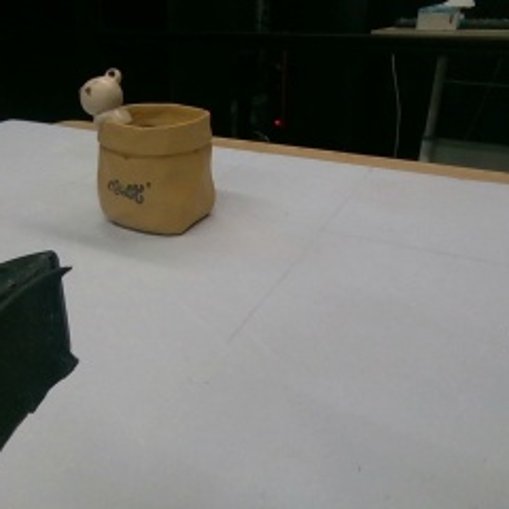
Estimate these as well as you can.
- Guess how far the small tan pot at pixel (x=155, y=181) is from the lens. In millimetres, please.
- 305 mm.
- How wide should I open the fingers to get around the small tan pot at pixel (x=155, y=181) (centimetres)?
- 7.8 cm.
